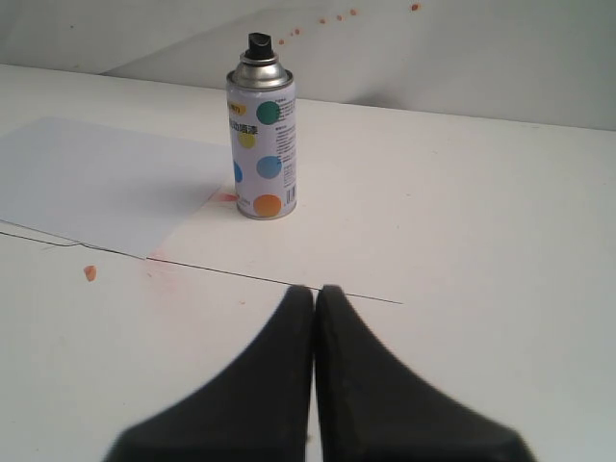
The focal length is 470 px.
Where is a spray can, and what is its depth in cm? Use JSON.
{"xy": [260, 86], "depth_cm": 38.9}
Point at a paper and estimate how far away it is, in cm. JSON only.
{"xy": [103, 187], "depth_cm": 50.9}
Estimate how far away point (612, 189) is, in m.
0.521
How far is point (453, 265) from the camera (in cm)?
41.2
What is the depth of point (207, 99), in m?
0.726
